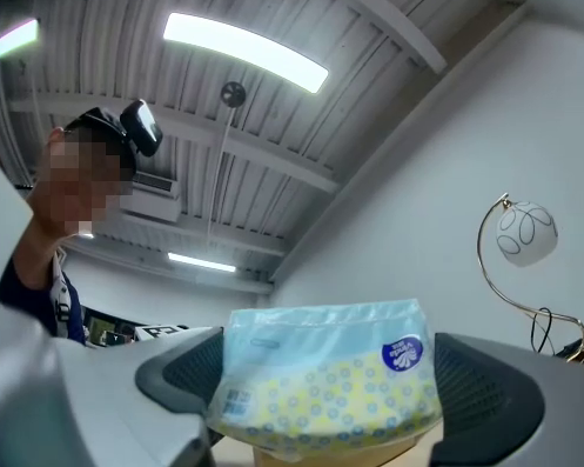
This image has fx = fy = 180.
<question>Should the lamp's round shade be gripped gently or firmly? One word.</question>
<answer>Gently</answer>
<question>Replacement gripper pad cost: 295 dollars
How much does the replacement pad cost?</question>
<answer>295 dollars</answer>
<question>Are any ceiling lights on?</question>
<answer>Yes, the ceiling lights are on.</answer>
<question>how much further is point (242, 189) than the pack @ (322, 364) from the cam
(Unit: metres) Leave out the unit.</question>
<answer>2.57</answer>
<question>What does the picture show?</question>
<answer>A gripper holds a soft blue and yellow plastic pack in a room with a metal ceiling, with a person on the left and a lamp on the right.</answer>
